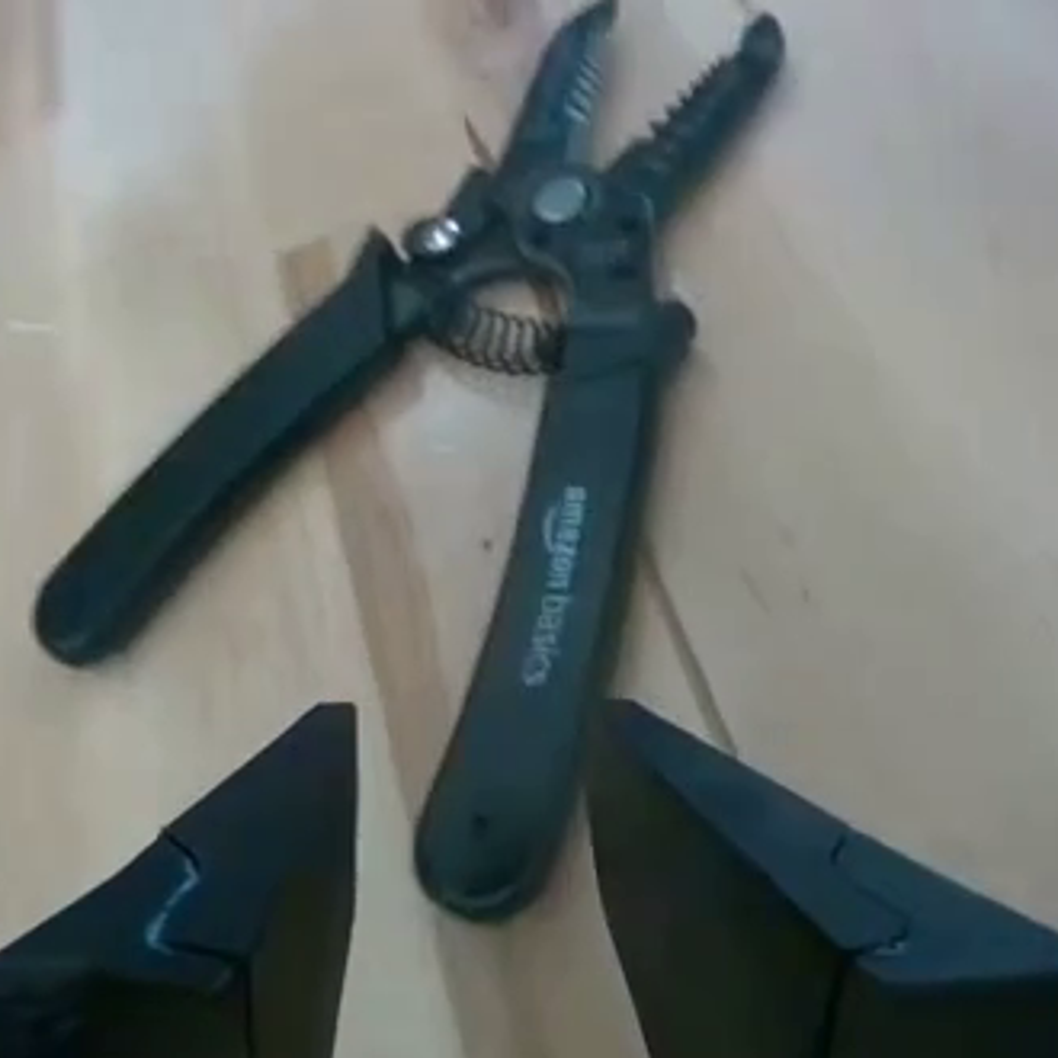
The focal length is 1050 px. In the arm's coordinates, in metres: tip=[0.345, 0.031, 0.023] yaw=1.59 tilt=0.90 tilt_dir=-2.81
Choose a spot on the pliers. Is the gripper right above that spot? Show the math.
Pliers: pixel (553, 222)
Spot straight below the gripper: (578, 820)
Offset right in the image ≈ 0.004 m
Offset up in the image ≈ 0.101 m
Image right, in the arm's axes = (cos(yaw), sin(yaw)) = (cos(1.59), sin(1.59)) = (-0.019, 1.000)
Image up, in the arm's axes = (-sin(yaw), cos(yaw)) = (-1.000, -0.019)
Move = offset right × image right + offset up × image up = 0.004 × (-0.019, 1.000) + 0.101 × (-1.000, -0.019) = (-0.101, 0.002) m
New position = tip + move = (0.345, 0.031) + (-0.101, 0.002) = (0.244, 0.033) m
Length of the move = √((-0.101)² + 0.002²) = 0.101 m
Lined up (within 0.02 m)? 0.101 ≥ 0.02, so no
